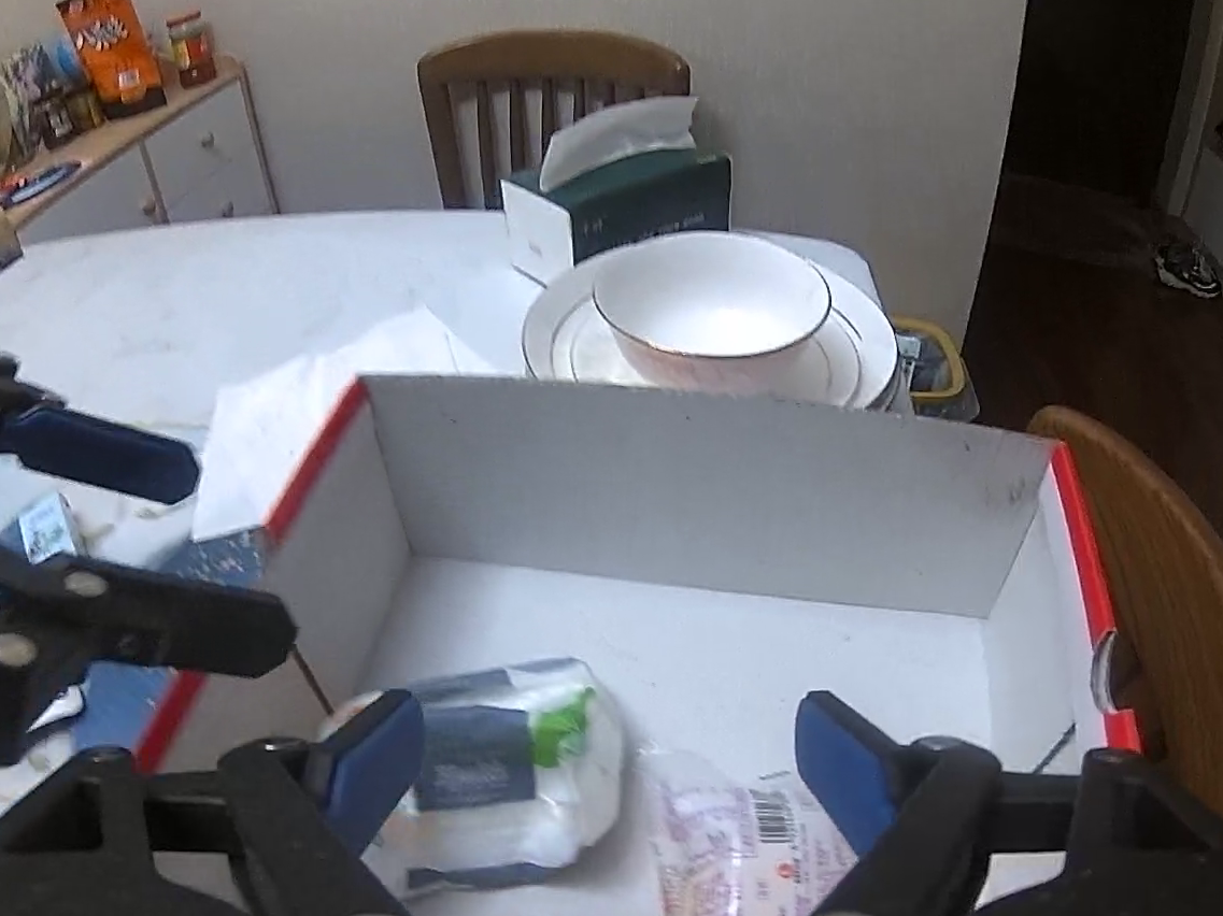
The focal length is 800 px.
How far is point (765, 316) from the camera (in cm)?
39.8
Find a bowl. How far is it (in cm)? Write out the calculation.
Pixel: (705, 310)
Opposite edges: (594, 298), (821, 323)
Span in pixels = √((821 − 594)² + (323 − 298)²) = 228 px
True span ≈ 11.2 cm
Depth = focal length × true span / span in pixels = 800 × 11.2 / 228 = 39.3 cm
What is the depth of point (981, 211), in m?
1.165
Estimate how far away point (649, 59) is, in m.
1.004
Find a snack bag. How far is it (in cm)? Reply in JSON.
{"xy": [101, 18], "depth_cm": 90.2}
